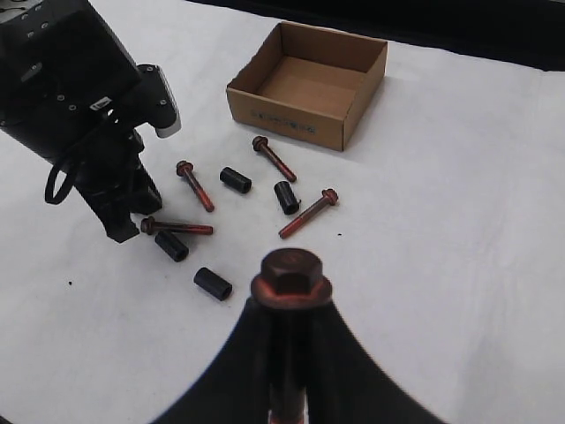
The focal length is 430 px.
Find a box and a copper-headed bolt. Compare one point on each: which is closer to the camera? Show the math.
Box: pixel (306, 87), depth ≈ 55.6 cm
Copper-headed bolt: pixel (185, 168), depth ≈ 48.6 cm
Compare the depths: 48.6 < 55.6
Closer to the camera: copper-headed bolt
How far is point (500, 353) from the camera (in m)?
0.352
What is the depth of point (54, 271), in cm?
43.8
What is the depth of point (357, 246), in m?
0.421
